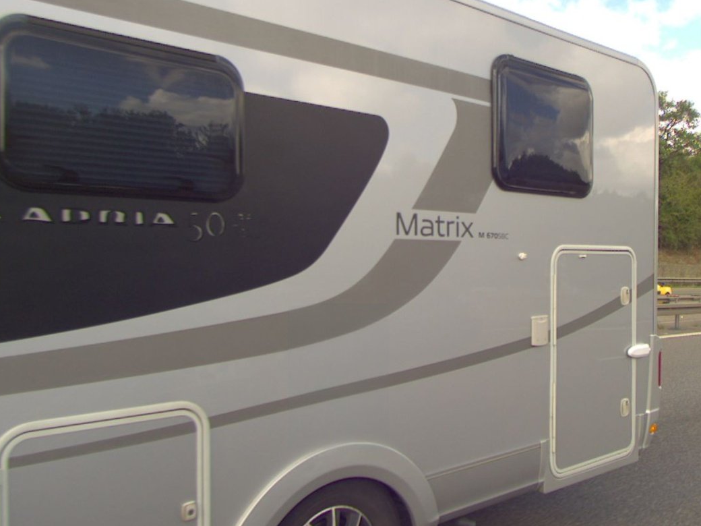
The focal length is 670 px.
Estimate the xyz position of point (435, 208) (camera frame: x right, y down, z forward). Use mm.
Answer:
(366, -227, 2858)

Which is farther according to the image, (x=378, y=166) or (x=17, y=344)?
(x=378, y=166)

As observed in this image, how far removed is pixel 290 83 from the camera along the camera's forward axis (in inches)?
97.2

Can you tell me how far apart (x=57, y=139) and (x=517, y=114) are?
203cm

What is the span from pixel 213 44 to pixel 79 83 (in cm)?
44

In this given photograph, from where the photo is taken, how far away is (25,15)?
1975 mm

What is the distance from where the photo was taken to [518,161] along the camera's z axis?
10.4ft

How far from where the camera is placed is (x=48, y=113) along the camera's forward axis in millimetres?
2037

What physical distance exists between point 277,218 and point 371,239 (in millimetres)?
417

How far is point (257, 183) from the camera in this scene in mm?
2428

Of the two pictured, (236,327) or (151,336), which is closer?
(151,336)

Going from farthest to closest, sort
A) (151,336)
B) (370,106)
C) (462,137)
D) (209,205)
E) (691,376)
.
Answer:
(691,376) → (462,137) → (370,106) → (209,205) → (151,336)

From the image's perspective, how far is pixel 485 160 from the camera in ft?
10.1

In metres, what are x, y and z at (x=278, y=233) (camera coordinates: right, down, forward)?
(-0.25, -0.10, 2.42)

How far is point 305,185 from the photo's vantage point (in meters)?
2.56

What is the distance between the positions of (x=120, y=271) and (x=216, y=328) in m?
0.36

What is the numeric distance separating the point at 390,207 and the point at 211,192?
765mm

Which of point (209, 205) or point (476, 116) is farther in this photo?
point (476, 116)

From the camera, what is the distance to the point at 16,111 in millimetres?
2049

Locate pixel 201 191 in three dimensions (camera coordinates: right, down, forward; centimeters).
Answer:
(-47, -22, 222)

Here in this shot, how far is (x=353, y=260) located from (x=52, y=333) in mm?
1099

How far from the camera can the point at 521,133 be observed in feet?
10.4

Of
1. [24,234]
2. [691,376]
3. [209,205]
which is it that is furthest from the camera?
[691,376]
